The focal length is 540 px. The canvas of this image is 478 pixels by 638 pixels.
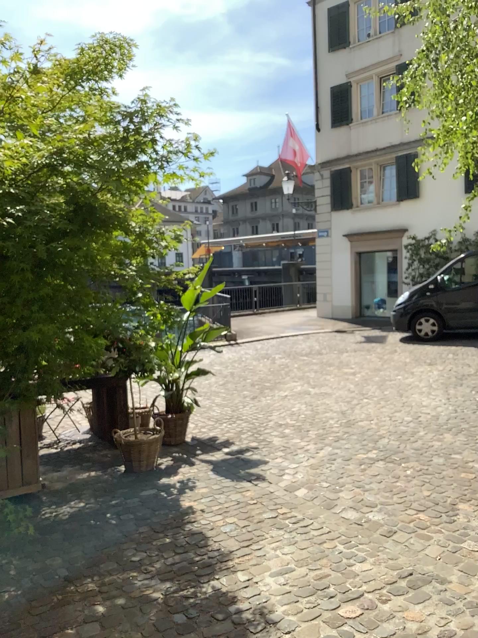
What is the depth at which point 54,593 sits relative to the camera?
2.63 m

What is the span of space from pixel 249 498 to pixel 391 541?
1.09 metres

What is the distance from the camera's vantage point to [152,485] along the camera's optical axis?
4113 mm

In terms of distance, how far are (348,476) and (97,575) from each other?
2050mm

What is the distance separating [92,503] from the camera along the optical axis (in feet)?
12.5

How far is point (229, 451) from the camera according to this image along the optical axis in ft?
16.0

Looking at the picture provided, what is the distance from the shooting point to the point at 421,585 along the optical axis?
2.59 meters

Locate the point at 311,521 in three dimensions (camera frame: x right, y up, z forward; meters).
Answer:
(0.45, -1.29, 3.38)

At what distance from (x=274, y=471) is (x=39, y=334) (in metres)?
2.33

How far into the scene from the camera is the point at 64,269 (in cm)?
285

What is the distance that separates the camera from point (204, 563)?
2.91 meters

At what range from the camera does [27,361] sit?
9.53 ft

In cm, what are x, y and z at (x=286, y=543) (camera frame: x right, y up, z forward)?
(27, -131, 310)

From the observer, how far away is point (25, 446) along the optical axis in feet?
12.8

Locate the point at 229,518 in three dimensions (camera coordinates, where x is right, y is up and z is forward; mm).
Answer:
(-71, -1307, 3480)
